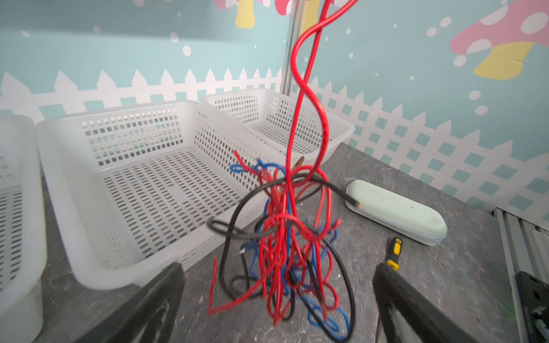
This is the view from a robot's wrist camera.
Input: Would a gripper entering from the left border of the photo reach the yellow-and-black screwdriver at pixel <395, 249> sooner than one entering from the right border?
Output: no
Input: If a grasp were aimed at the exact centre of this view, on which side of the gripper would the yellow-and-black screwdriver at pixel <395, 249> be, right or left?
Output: right
